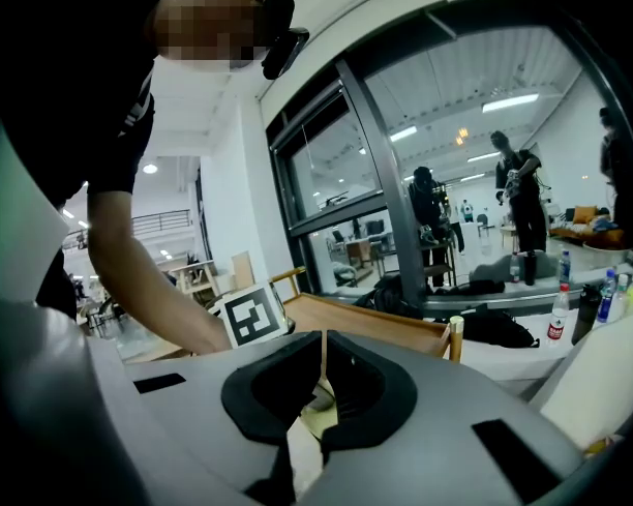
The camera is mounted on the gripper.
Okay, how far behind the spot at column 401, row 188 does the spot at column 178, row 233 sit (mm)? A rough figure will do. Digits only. 4380
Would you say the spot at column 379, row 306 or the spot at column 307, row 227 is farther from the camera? spot at column 307, row 227
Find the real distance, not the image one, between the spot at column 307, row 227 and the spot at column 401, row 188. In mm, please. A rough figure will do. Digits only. 717
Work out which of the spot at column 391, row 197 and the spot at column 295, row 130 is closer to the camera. spot at column 391, row 197
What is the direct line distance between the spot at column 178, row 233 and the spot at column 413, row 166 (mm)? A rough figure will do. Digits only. 7373
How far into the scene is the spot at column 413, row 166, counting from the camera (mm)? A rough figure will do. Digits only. 772
